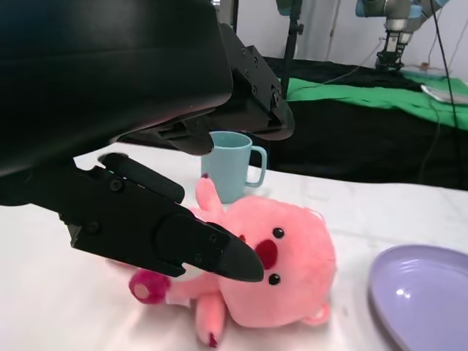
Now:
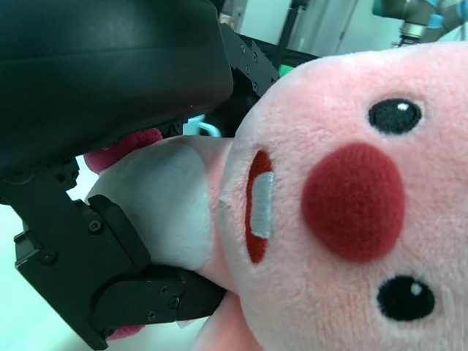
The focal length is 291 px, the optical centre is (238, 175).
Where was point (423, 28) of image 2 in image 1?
[404, 21]
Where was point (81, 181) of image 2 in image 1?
hidden
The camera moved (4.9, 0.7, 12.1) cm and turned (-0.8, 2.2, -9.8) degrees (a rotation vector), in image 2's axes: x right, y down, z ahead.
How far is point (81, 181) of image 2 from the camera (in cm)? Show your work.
Match in image 1: hidden, so can't triangulate
Depth ≈ 31.2 cm
